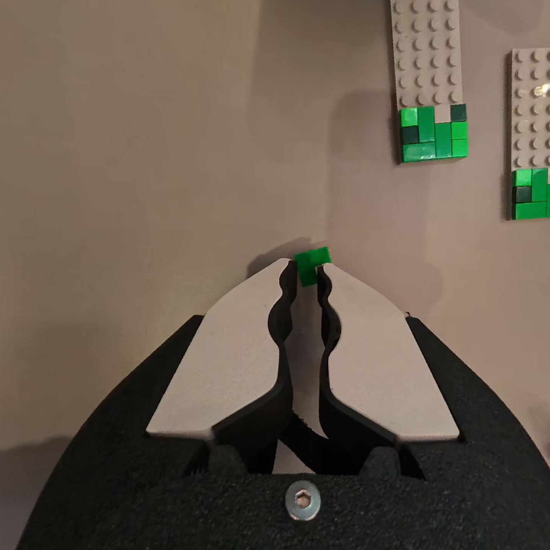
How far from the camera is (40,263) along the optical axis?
16.2 centimetres

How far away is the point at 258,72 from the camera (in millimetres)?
150

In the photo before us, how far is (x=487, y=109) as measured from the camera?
0.145 meters

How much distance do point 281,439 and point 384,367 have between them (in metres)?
0.111

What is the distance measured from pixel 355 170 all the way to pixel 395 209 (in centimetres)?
2.8

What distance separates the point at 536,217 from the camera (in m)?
0.141

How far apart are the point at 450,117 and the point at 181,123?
0.419ft

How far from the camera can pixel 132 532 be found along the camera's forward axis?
0.153ft

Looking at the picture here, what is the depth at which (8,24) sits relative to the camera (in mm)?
155

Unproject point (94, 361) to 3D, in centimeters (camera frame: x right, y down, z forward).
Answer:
(-8.9, 4.4, 16.4)

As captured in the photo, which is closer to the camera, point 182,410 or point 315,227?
point 182,410

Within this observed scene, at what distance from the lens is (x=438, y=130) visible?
14.2cm

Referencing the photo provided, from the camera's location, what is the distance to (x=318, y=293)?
11.8 centimetres

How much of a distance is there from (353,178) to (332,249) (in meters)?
0.036

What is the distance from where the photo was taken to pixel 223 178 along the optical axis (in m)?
0.155

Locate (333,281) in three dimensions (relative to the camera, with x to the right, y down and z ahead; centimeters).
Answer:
(2.2, 0.2, 10.9)

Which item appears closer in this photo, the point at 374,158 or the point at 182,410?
the point at 182,410

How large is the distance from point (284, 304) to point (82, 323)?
115mm

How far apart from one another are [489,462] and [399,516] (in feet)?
0.076

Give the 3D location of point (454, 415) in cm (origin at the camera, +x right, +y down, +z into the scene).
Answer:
(3.9, 3.0, 6.1)
